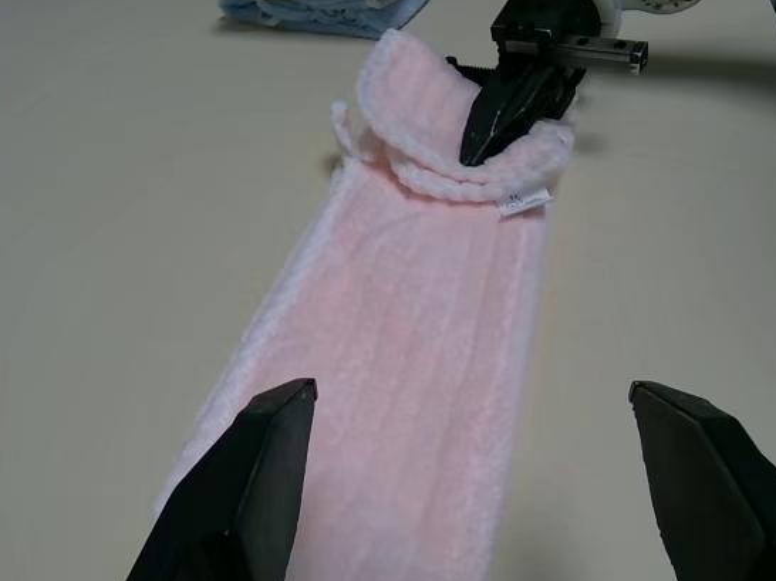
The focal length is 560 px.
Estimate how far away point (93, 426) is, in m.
0.227
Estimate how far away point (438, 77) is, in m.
0.331
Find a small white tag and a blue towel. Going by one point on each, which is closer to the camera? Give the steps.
Small white tag: at (510, 205), depth ~ 28.6 cm
Blue towel: at (346, 16), depth ~ 45.5 cm
Compare the depths: 28.6 < 45.5
Closer: small white tag
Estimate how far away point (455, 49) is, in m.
0.434
